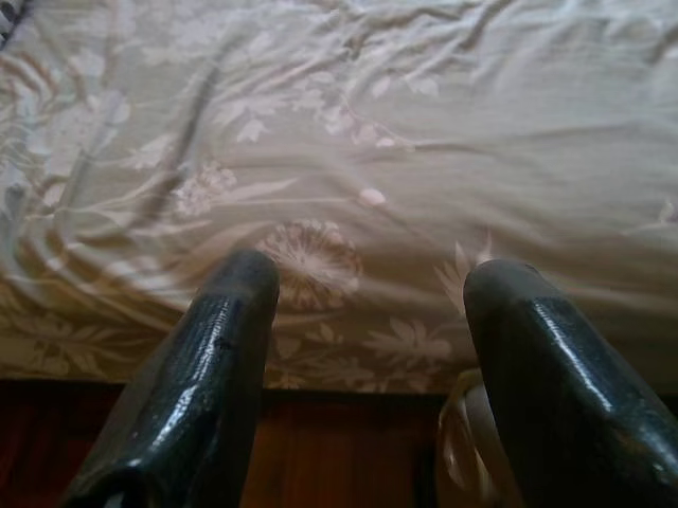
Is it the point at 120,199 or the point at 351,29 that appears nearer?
the point at 120,199

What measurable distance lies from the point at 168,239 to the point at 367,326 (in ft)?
0.612

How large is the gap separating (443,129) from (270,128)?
0.164m

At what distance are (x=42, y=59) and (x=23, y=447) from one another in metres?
0.687

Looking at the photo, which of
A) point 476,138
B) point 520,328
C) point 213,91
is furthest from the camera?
point 213,91

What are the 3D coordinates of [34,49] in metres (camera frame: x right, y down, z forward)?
(-0.364, -0.246, 0.516)

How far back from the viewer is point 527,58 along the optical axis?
1.404ft

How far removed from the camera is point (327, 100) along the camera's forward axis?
428mm

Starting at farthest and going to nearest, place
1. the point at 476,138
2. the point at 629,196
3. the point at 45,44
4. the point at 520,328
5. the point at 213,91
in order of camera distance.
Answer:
1. the point at 45,44
2. the point at 213,91
3. the point at 476,138
4. the point at 629,196
5. the point at 520,328

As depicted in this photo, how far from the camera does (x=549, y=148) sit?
36.5 centimetres

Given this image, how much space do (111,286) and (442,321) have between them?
11.10 inches

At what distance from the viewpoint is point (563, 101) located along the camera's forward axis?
0.392 meters

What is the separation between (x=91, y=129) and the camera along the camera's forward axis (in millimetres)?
435

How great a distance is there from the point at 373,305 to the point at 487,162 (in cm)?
15.8

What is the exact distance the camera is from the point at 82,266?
36.8 cm

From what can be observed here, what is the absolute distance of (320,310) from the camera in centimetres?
36.0

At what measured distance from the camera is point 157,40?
50.6 centimetres

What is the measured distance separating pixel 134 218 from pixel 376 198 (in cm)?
21.4

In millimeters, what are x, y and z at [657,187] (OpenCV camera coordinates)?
(255, -51, 332)

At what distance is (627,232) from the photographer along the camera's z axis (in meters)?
0.320

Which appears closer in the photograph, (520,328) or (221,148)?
(520,328)

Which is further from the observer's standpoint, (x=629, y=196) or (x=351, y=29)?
(x=351, y=29)

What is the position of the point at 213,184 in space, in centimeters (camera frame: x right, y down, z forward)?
(-11.1, -6.1, 38.7)
